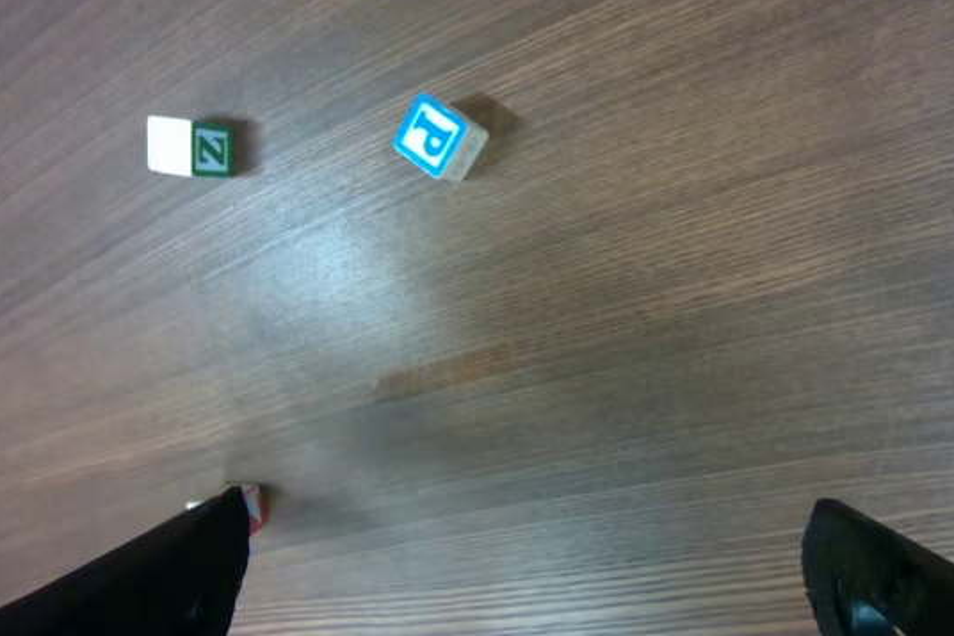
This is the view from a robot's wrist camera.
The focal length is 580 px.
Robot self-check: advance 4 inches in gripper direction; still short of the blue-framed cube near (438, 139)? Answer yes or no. yes
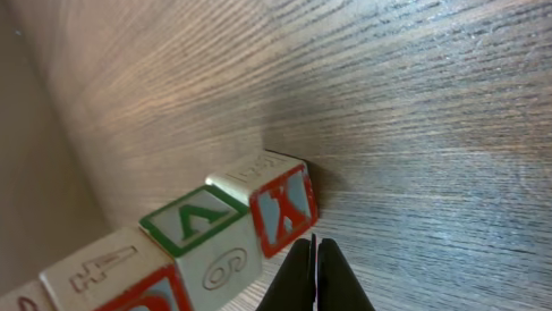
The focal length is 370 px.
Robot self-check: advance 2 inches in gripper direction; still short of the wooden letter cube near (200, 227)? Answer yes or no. no
